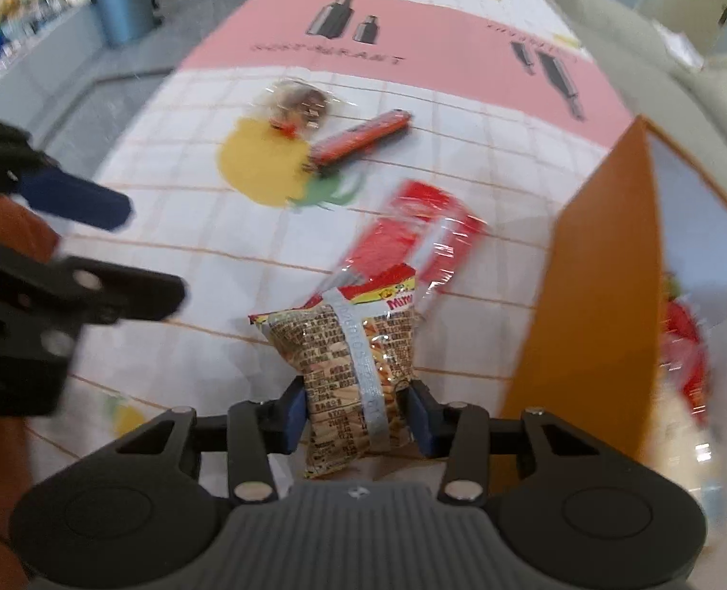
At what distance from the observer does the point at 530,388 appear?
16.0cm

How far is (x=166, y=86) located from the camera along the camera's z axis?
0.921 ft

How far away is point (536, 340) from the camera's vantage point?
18.3 centimetres

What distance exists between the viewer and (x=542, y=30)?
0.442 metres

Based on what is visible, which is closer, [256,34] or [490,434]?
[490,434]

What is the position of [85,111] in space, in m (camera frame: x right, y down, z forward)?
(-0.947, -0.640, 0.823)

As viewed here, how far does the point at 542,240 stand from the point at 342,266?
0.147 meters

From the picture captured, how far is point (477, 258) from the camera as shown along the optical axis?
22.2cm

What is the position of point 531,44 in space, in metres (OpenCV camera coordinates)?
(0.253, -0.378, 0.396)

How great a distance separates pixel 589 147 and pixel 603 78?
10.48 inches

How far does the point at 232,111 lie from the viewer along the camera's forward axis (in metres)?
0.261

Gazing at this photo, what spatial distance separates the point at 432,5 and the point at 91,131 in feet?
3.344

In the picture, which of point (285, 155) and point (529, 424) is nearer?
point (529, 424)

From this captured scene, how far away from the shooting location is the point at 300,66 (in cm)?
29.7

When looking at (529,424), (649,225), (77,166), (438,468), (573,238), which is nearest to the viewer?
(529,424)

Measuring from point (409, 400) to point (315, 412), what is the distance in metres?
0.035

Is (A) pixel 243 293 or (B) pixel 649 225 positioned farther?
(A) pixel 243 293

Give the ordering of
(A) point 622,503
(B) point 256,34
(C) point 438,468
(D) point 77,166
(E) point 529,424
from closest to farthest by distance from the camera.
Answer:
(A) point 622,503
(E) point 529,424
(C) point 438,468
(B) point 256,34
(D) point 77,166

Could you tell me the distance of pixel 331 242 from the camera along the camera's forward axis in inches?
8.52

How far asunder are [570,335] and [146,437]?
0.167 meters

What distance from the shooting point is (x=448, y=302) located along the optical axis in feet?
0.682

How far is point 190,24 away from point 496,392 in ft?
5.719

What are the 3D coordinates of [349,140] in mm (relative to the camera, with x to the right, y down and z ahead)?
(-9, -106, 229)
